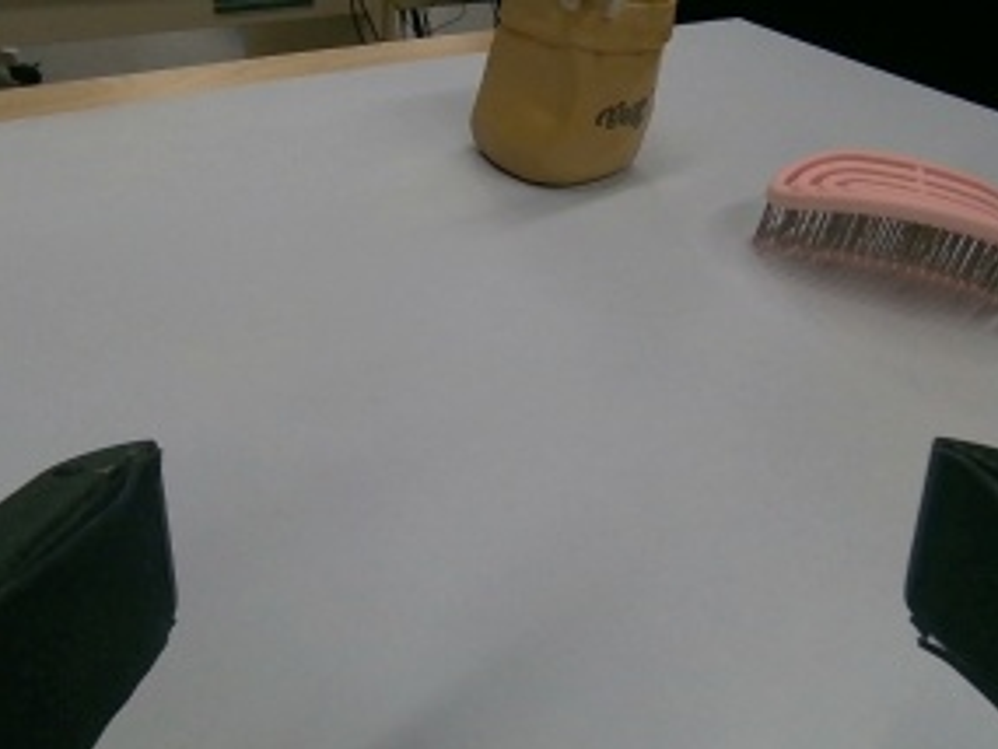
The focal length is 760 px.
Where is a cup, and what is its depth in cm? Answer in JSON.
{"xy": [576, 92], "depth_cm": 31.8}
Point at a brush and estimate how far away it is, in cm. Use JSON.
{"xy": [912, 197], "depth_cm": 30.3}
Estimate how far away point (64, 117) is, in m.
0.346
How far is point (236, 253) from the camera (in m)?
0.275
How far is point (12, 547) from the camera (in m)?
0.063
